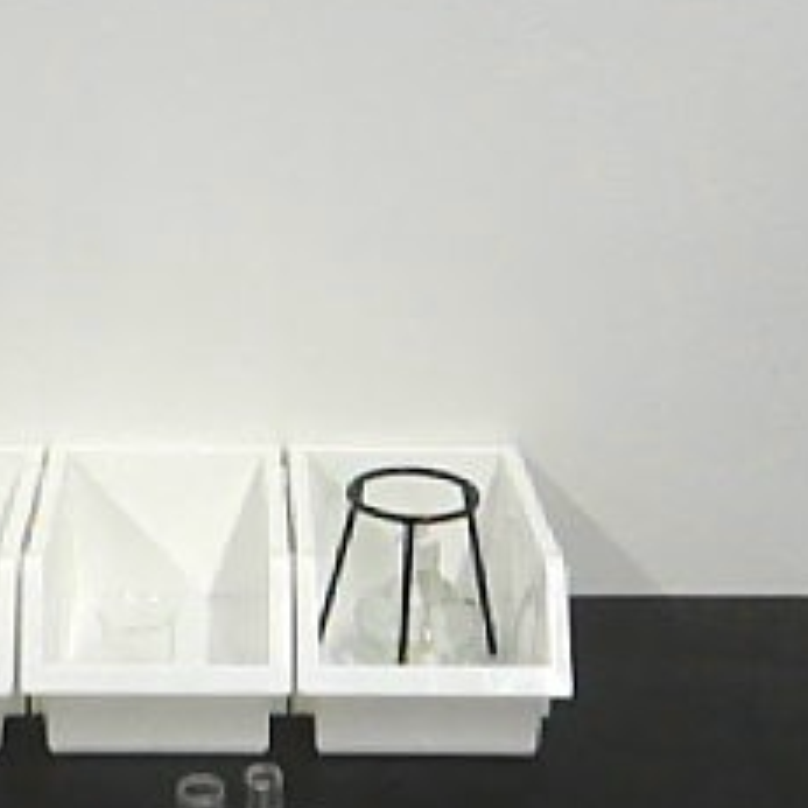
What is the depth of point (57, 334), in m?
1.130
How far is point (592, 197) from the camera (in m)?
1.092
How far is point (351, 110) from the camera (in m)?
1.069
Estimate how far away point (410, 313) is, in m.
1.122
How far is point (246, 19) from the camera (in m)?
1.047
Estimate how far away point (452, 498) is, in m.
1.150
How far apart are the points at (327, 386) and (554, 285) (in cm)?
16.1
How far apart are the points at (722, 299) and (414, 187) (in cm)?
21.6
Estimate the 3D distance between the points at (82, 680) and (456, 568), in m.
0.309
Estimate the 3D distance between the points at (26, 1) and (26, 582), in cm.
35.7
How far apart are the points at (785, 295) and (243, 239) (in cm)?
35.6
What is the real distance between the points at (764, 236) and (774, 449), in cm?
14.7
